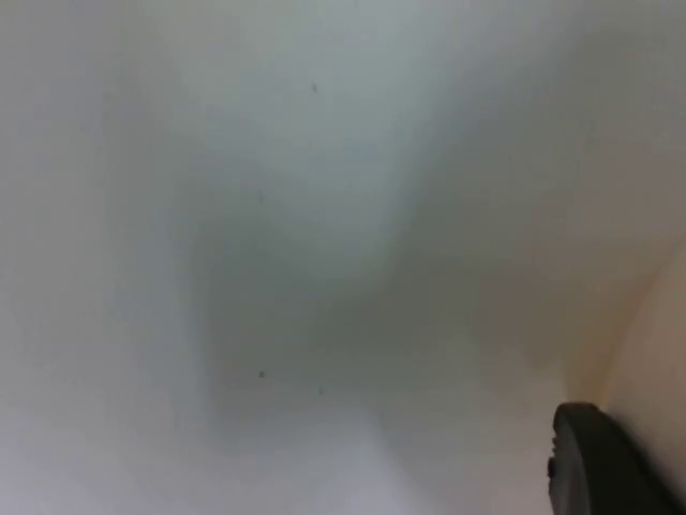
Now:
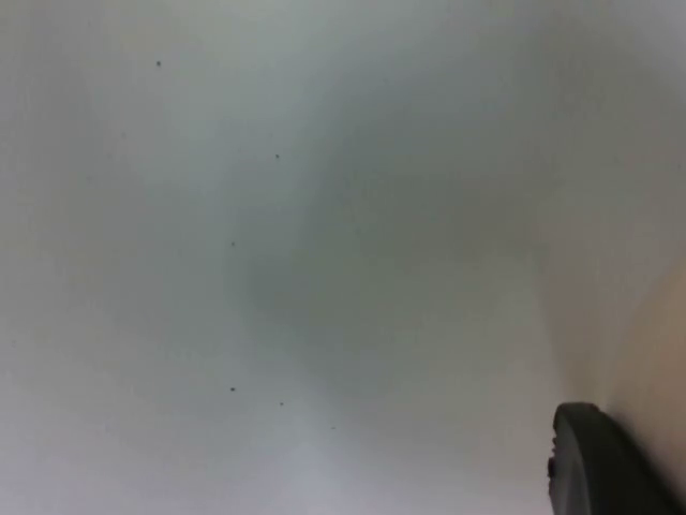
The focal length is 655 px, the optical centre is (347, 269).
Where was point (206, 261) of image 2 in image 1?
[230, 221]
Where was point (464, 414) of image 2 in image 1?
[541, 405]
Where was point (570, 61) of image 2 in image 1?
out of view
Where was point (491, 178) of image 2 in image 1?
[580, 117]
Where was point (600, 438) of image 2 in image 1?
on the gripper
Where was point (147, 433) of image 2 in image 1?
[162, 432]
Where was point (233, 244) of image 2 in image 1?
[263, 200]
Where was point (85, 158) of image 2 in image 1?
[77, 91]
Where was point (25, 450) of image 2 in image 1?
[15, 453]
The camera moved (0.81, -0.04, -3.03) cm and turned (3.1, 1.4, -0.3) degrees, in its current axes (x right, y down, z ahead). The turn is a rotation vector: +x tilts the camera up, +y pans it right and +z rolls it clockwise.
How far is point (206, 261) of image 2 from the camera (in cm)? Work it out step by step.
In image 1: (230, 221)
Lens distortion: small
Corrected for the turn = (230, 221) rotated by (-3.1, -1.4, 0.3) degrees = (214, 256)
Parallax in x = 214 - 206 = 8 px, too small to triangulate
Depth by eye: about 15.6 cm
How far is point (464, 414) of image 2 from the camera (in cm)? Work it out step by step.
In image 1: (541, 405)
Lens distortion: small
Corrected for the turn = (541, 405) rotated by (-3.1, -1.4, 0.3) degrees = (525, 442)
Parallax in x = 525 - 464 = 61 px
Pixels from centre = 525 - 347 = 178 px
Depth = (focal length * move right - pixels from centre * move ahead) / parallax = (655 * 0.81 - 178 * (-3.03)) / 61 = (530.55 - (-539.34)) / 61 = 1069.89 / 61 = 17.5 cm
